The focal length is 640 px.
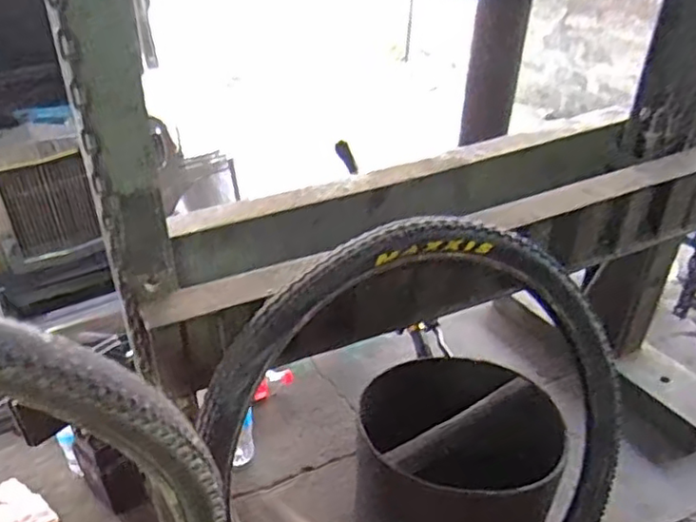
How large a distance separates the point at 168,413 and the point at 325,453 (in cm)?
91.0

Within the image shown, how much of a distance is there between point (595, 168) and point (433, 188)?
1.200 ft

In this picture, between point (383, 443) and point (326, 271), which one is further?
point (383, 443)

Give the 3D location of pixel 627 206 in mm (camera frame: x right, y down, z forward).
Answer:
(437, -81, 1108)

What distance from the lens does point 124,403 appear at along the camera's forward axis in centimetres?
37.6

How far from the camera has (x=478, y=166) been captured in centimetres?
123.1

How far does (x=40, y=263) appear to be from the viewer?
7.789 feet

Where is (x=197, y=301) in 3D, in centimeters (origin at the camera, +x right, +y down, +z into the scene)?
(-19.5, 5.3, 79.9)

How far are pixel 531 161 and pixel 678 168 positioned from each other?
9.88 inches

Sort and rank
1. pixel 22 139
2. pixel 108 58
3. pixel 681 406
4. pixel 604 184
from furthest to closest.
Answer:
pixel 22 139, pixel 681 406, pixel 604 184, pixel 108 58

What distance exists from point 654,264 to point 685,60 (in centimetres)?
40.2

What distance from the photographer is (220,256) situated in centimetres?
99.6

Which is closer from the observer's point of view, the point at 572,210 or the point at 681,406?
the point at 572,210

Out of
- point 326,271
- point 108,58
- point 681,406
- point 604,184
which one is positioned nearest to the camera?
point 108,58

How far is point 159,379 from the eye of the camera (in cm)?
80.5

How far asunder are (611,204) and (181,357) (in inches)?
28.46

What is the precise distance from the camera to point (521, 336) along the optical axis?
65.14 inches

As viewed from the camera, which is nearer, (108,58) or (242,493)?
(108,58)

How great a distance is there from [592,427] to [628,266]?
526 mm

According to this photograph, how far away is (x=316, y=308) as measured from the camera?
795 millimetres

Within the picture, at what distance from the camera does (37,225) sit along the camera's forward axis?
2.337 m

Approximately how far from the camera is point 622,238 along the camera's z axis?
113.6 cm

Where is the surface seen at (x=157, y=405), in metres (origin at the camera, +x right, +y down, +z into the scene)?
(-0.127, 0.096, 0.404)
